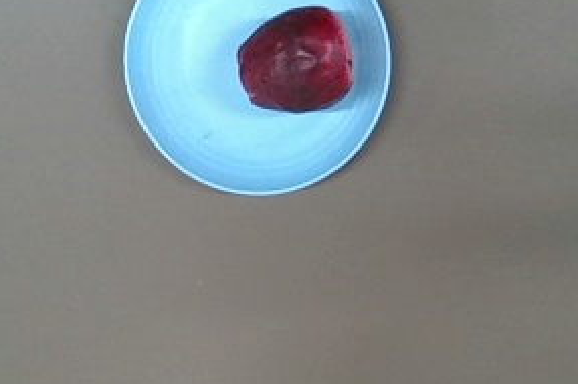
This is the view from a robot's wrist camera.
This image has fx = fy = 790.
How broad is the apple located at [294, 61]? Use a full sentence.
Side to side, the width of the apple located at [294, 61] is about 3.1in.
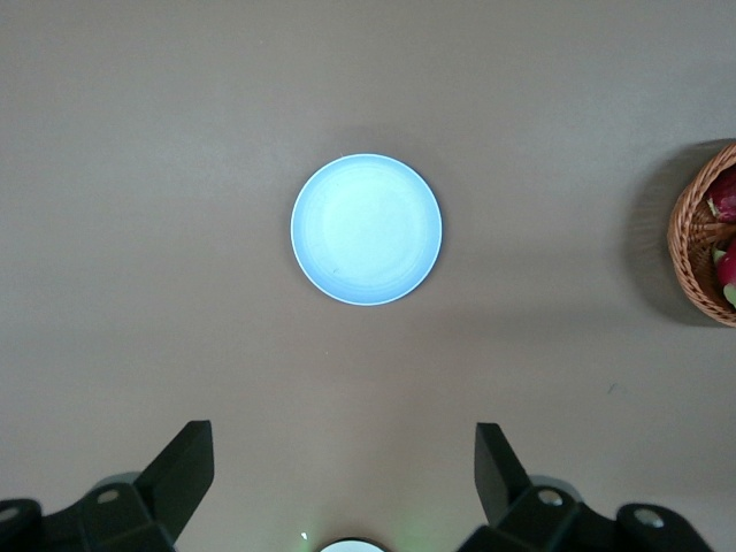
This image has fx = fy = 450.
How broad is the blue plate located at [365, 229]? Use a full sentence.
Side to side, the width of the blue plate located at [365, 229] is about 7.9in.
